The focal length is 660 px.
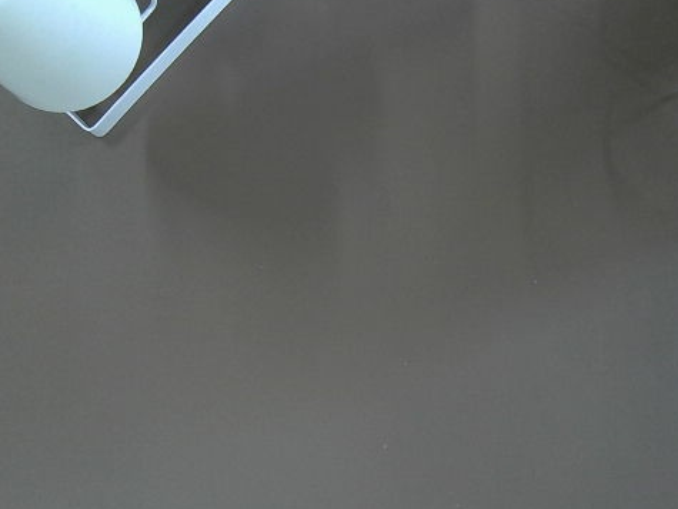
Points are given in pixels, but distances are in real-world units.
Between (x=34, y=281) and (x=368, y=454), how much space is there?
22.3 cm

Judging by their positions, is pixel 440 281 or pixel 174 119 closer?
pixel 440 281

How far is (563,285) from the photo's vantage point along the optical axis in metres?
0.372

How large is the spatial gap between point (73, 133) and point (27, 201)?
0.050 m

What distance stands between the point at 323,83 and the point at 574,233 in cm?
17.1

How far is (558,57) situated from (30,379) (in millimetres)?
364

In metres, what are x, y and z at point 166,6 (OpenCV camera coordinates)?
(-0.105, -0.151, 0.406)

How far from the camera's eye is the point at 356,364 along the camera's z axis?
38.0cm

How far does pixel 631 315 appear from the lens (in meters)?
0.367

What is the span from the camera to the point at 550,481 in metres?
0.363

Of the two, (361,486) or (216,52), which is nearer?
(361,486)

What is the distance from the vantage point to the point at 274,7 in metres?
0.405

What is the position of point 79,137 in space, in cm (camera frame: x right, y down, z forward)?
(-15.8, -7.1, 40.8)

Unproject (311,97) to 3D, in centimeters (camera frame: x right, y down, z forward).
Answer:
(-1.6, -9.4, 39.7)

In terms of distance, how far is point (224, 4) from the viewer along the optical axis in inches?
16.03

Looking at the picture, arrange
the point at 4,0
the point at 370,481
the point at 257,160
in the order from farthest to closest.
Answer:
the point at 257,160 → the point at 370,481 → the point at 4,0

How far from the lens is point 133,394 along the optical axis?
39.1 centimetres

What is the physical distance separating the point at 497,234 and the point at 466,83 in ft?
0.299

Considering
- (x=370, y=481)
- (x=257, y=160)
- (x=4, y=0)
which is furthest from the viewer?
(x=257, y=160)

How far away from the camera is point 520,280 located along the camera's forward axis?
375 mm

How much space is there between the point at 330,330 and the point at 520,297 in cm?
11.0

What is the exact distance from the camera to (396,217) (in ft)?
1.264

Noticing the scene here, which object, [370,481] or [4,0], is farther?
[370,481]
